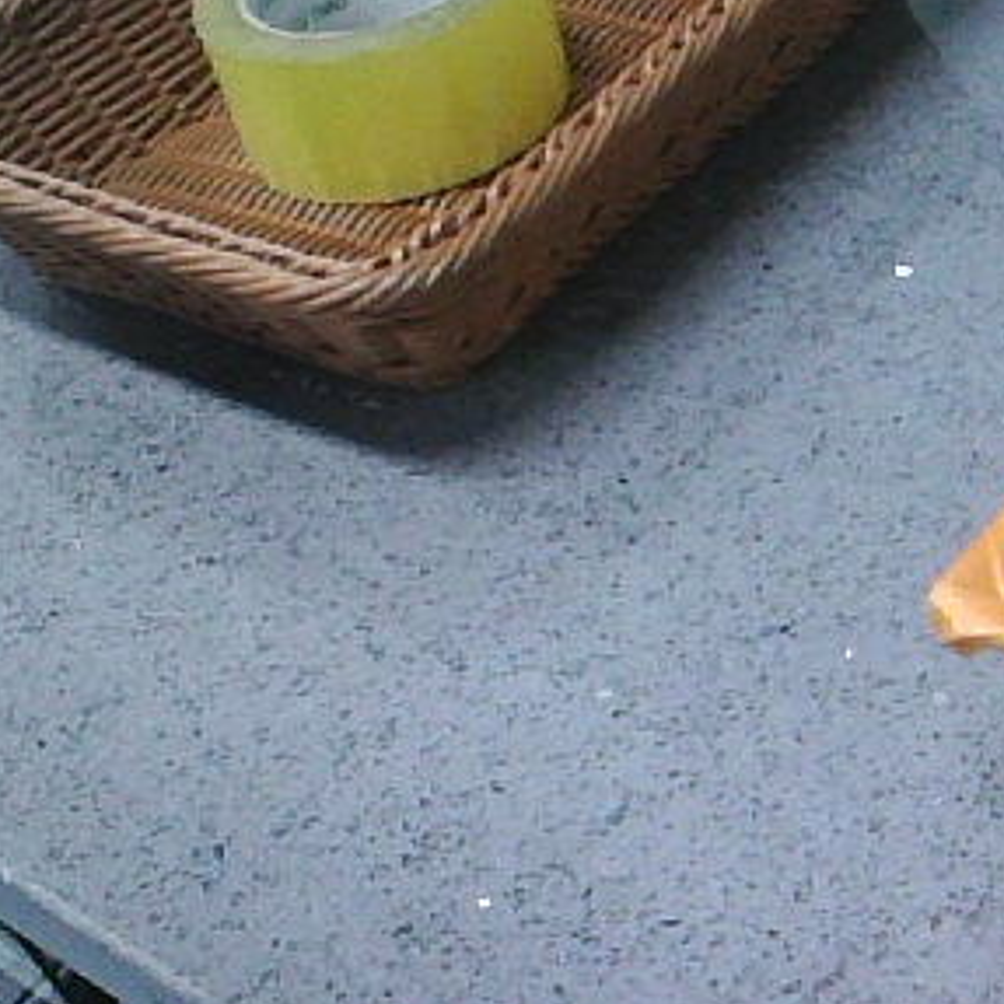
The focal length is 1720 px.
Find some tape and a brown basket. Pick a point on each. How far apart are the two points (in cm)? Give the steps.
Tape: at (383, 50), depth ≈ 50.9 cm
Brown basket: at (57, 106), depth ≈ 57.7 cm
Gap across the image ≈ 12.2 cm
Depth gap = 57.7 - 50.9 = 6.8 cm
Straight-line distance = √(gap across the image² + depth gap²) = √(12.2² + 6.8²) = 14.0 cm
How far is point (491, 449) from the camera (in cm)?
47.8
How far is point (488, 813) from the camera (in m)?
0.39
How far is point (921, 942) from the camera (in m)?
0.35
